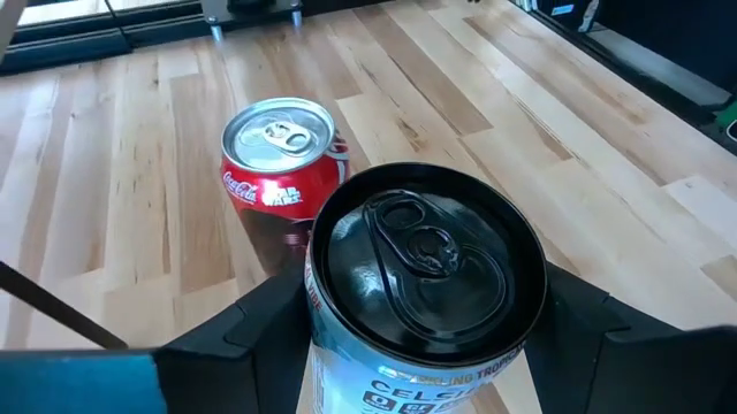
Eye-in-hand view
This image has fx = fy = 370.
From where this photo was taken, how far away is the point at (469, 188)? 93 mm.
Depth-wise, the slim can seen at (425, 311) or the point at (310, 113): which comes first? The slim can seen at (425, 311).
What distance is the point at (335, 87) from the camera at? 412 mm.
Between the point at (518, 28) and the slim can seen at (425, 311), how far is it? 533 mm.
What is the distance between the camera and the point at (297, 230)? 184 mm.
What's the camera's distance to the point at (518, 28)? 497 mm.
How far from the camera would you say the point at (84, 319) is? 196 mm.
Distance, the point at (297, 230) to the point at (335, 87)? 271 mm.
